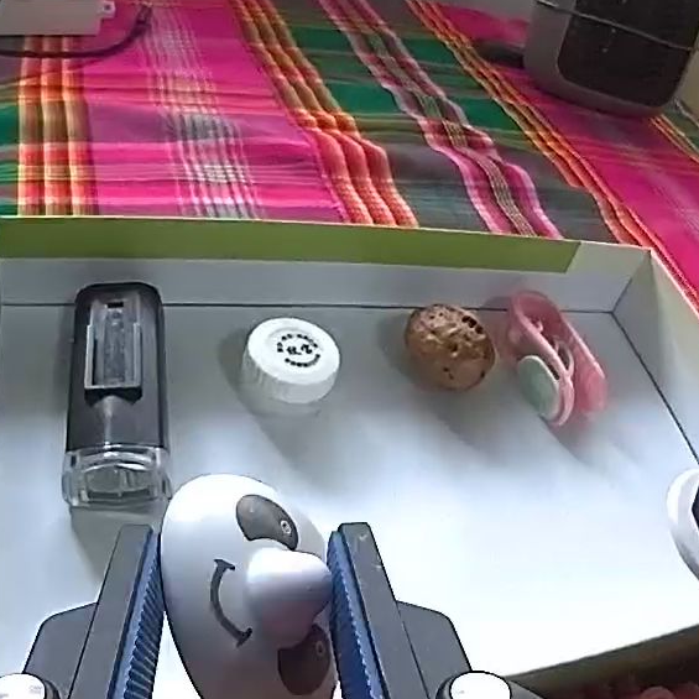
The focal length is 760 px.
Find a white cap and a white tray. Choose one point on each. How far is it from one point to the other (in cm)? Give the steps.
White cap: at (291, 359), depth ≈ 21.4 cm
White tray: at (676, 364), depth ≈ 25.3 cm
Gap in the image plane ≈ 14.8 cm
Depth gap = 25.3 − 21.4 = 3.9 cm
Distance = √(gap in the image plane² + depth gap²) = √(14.8² + 3.9²) = 15.3 cm
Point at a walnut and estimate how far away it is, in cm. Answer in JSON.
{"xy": [445, 345], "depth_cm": 22.6}
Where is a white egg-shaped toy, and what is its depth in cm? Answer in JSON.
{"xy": [249, 617], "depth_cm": 10.8}
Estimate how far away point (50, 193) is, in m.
0.28
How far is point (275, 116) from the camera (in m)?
0.35
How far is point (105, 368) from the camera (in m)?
0.20
